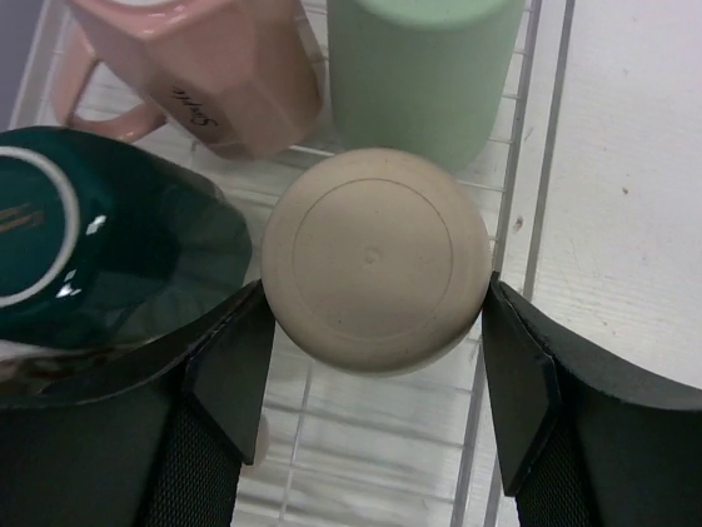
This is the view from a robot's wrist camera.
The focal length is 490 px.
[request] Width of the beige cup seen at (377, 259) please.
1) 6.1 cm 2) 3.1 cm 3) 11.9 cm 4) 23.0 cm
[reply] 1
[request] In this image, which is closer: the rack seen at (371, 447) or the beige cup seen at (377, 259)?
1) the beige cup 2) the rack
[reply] 1
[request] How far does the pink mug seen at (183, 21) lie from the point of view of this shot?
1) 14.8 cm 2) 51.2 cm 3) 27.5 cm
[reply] 1
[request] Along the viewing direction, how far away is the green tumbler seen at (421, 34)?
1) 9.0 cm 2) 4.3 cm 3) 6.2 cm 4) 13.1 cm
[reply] 4
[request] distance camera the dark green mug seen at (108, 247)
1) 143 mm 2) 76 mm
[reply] 1
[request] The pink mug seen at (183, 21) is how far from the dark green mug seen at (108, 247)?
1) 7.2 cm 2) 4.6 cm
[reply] 1
